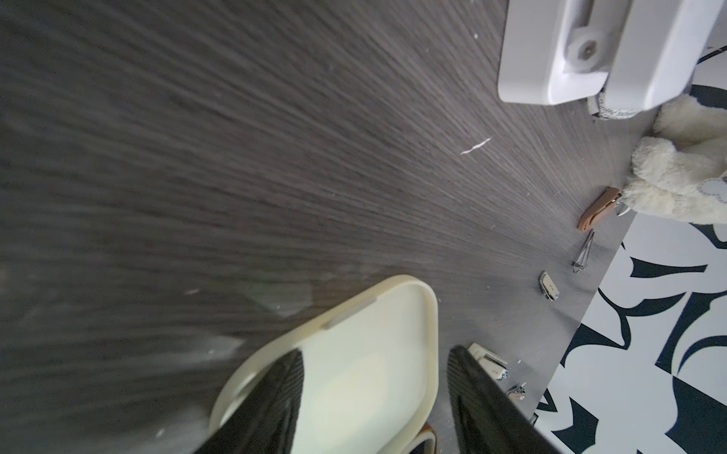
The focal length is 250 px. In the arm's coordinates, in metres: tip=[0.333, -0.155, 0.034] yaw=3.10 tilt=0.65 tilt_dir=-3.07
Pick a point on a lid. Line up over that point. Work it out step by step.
Lid: pixel (366, 353)
Spot straight below the gripper: (347, 335)
Error right in the image ~ 0.010 m
Error up in the image ~ -0.016 m
Image right, in the arm's axes = (cos(yaw), sin(yaw)) = (cos(3.10), sin(3.10)) = (-0.999, 0.042)
Image up, in the arm's axes = (-sin(yaw), cos(yaw)) = (-0.042, -0.999)
Move = error right * image right + error up * image up = 0.010 * (-0.999, 0.042) + (-0.016) * (-0.042, -0.999) = (-0.009, 0.016) m
Target = tip + move = (0.333, -0.155) + (-0.009, 0.016) = (0.324, -0.139) m
Length of the move = sqrt((-0.009)**2 + 0.016**2) = 0.018 m
Lined up already (within 0.02 m)? 0.018 < 0.02, so yes
